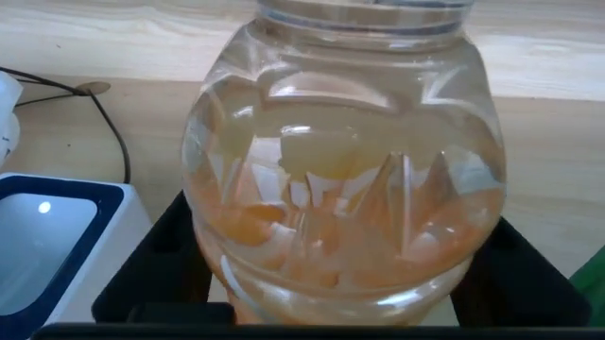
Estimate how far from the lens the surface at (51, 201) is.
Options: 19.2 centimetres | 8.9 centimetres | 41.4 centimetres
19.2 centimetres
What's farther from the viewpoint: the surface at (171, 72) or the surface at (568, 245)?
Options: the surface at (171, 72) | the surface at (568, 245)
the surface at (171, 72)
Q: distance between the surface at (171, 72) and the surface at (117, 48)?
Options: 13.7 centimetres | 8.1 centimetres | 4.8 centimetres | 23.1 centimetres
8.1 centimetres
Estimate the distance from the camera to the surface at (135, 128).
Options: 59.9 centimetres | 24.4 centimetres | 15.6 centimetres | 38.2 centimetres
38.2 centimetres
